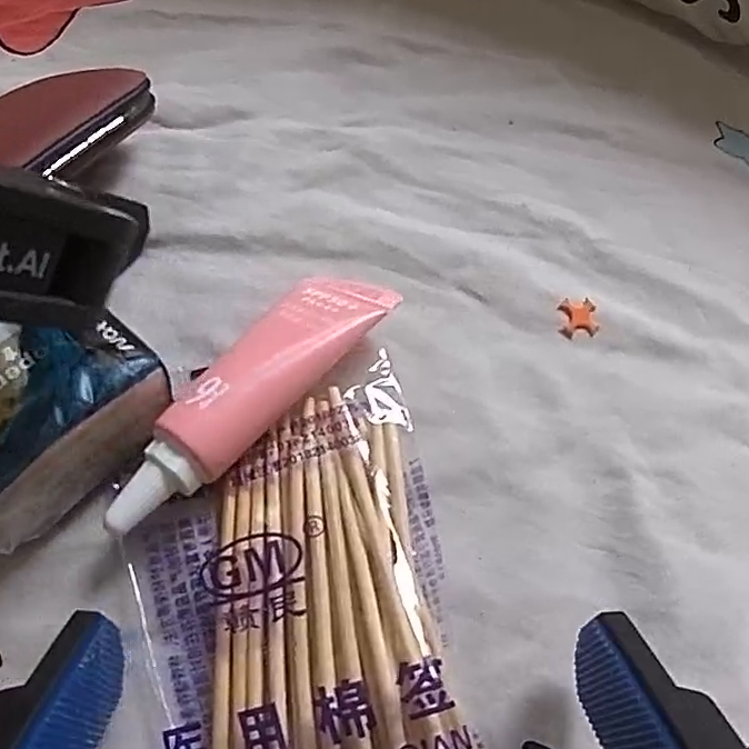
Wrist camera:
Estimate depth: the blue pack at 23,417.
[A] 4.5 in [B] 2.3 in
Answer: [A]
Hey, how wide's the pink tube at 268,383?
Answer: 0.6 in.
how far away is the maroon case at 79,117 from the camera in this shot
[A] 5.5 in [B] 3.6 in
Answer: [A]
